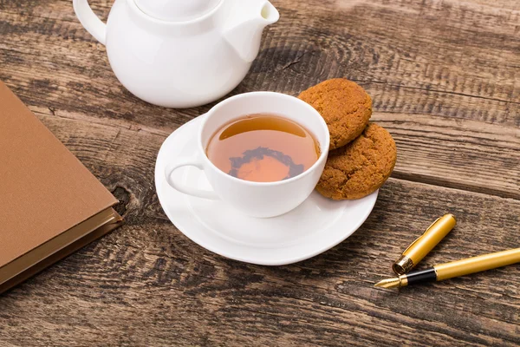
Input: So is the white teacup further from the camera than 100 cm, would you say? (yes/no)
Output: no
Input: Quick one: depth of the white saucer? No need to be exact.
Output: 66 cm
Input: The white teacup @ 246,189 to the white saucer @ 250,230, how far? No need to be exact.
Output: 5 cm
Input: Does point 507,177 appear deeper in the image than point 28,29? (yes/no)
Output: no
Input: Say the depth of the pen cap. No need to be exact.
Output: 66 cm
